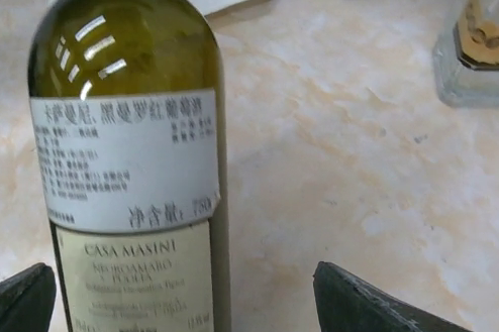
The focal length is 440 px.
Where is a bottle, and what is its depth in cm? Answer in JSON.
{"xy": [125, 64], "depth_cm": 13.7}
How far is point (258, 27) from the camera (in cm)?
37.1
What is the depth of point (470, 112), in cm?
31.1
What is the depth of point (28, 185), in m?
0.335
